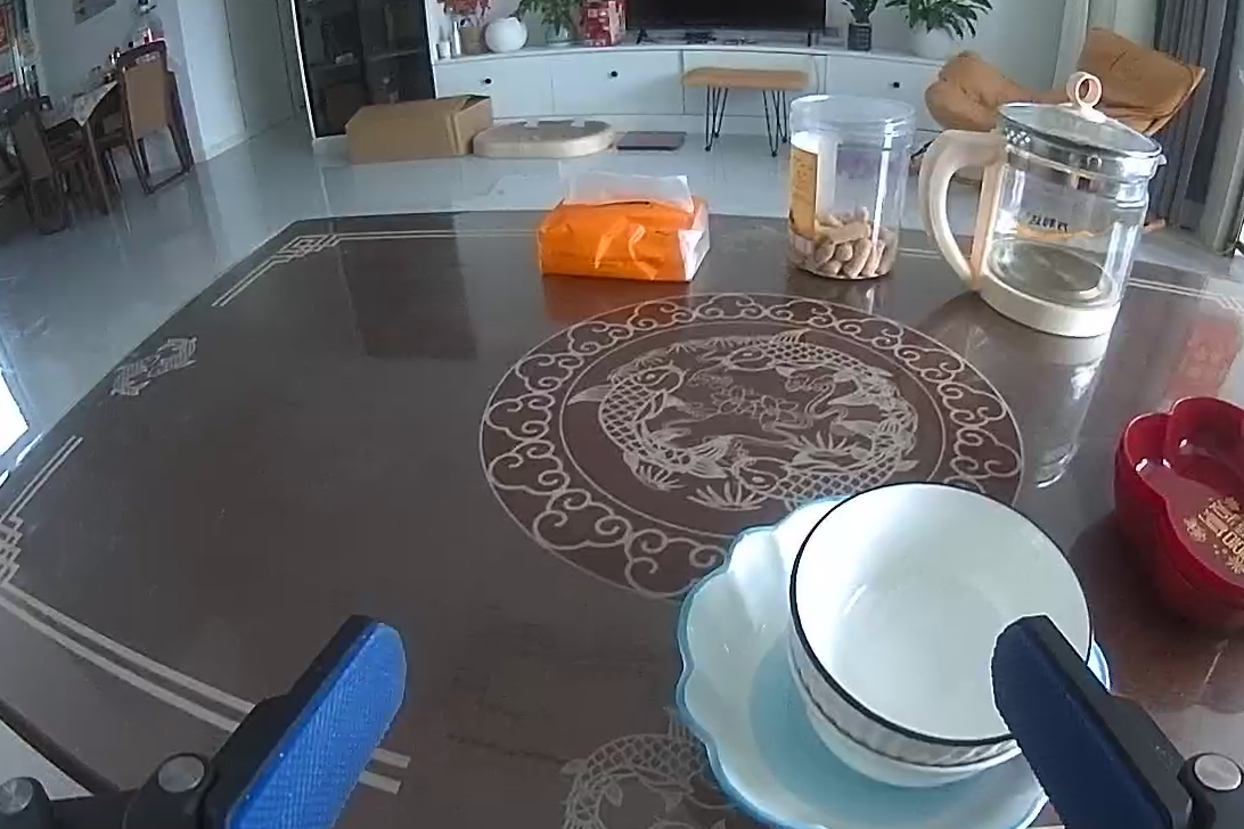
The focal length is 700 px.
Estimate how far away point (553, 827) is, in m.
0.245
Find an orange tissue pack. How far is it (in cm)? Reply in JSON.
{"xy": [605, 235], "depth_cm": 59.9}
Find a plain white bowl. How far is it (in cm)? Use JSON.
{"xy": [909, 584], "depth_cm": 26.3}
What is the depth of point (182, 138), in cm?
318.9
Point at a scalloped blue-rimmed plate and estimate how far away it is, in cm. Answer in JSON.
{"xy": [738, 698], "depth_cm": 27.7}
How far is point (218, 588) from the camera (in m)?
0.333
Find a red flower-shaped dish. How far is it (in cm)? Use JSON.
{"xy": [1238, 518], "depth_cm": 33.5}
